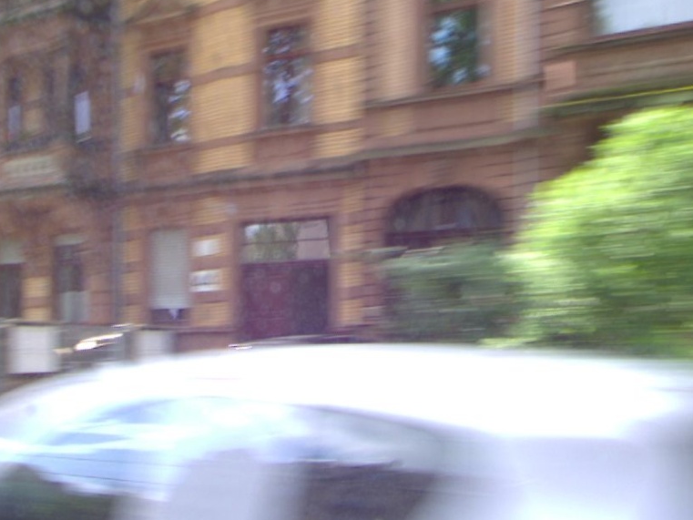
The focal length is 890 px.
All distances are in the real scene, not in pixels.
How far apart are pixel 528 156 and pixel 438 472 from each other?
12.9 metres

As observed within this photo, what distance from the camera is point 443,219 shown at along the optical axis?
20011 mm

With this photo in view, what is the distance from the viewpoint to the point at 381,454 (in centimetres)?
288

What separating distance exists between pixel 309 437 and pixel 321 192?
586 inches

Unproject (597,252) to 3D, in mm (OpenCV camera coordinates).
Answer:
(2777, -60, 10118)

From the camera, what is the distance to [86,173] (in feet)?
63.1

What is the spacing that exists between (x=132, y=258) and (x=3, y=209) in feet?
10.1

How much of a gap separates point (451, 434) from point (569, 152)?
12.4 m

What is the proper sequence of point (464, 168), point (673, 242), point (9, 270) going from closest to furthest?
point (673, 242) → point (464, 168) → point (9, 270)

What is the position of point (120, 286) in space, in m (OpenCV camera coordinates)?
(-4.93, 0.56, 19.30)

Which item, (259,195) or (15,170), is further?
(15,170)

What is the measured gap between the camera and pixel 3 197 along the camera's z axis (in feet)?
63.2

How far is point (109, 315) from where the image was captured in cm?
1921

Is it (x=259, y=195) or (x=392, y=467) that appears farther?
(x=259, y=195)

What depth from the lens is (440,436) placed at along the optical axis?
6.82 ft

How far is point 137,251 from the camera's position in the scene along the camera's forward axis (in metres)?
19.3

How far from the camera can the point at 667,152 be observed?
10121 millimetres

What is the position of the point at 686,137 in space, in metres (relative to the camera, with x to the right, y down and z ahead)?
(3.72, -1.27, 10.20)

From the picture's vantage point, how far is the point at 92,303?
19.5m

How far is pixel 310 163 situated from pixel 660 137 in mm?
8140

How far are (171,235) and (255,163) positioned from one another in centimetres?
265

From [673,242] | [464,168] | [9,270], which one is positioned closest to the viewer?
[673,242]

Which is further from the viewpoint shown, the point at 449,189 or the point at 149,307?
the point at 149,307
